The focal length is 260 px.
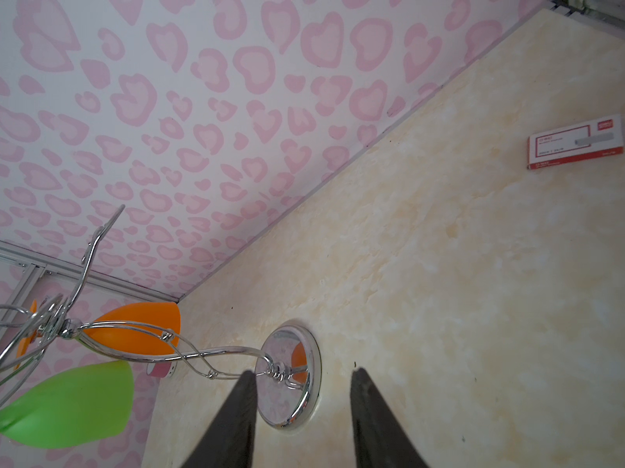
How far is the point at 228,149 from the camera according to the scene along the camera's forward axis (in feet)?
1.80

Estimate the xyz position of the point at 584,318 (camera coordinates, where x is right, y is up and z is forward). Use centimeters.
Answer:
(23.9, -6.9, 24.2)

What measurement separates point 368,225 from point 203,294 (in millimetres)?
581

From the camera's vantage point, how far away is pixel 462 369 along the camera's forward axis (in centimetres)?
28.6

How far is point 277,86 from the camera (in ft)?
1.54

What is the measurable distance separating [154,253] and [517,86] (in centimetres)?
88.4

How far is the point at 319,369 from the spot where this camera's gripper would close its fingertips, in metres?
0.34

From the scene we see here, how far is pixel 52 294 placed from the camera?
713mm

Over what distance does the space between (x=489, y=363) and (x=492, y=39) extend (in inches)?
18.67

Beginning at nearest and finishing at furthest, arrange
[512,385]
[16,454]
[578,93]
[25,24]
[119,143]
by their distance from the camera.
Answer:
[512,385] → [578,93] → [25,24] → [119,143] → [16,454]

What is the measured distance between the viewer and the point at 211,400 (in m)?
0.55

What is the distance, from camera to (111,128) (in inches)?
19.37

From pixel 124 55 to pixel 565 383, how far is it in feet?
2.22

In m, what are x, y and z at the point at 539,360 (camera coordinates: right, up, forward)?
(0.208, -0.108, 0.250)

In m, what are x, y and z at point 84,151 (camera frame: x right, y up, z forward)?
(-0.473, 0.161, 0.520)

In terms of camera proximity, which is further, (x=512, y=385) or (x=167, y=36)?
(x=167, y=36)

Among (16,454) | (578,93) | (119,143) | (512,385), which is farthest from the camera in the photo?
(16,454)

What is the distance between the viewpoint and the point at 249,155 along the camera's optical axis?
0.56 meters

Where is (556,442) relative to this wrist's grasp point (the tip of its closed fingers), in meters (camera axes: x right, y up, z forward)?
(0.205, -0.109, 0.130)

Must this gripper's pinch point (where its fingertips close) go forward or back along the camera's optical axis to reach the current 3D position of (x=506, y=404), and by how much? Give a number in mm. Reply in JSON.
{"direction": "forward", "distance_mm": 159}

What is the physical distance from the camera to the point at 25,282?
66.6cm

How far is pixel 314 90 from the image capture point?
48.0cm

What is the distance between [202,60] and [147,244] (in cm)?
51.6

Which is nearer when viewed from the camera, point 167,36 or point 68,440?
point 68,440

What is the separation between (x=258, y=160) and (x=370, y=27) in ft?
0.99

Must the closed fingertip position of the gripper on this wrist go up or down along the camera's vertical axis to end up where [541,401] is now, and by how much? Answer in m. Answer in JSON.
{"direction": "down", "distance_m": 0.087}

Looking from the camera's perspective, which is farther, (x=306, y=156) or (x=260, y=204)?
(x=260, y=204)
